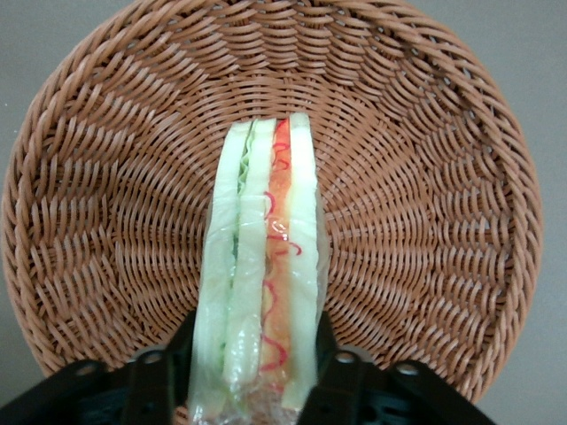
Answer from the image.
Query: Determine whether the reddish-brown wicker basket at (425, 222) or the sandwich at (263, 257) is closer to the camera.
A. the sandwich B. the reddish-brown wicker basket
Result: A. the sandwich
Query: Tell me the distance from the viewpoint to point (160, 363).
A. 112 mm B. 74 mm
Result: A. 112 mm
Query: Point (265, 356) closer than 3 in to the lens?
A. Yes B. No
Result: B. No
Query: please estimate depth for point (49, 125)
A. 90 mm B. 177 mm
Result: B. 177 mm
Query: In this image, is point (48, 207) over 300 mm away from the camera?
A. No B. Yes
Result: A. No
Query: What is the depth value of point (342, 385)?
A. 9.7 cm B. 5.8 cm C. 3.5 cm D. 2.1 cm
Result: A. 9.7 cm
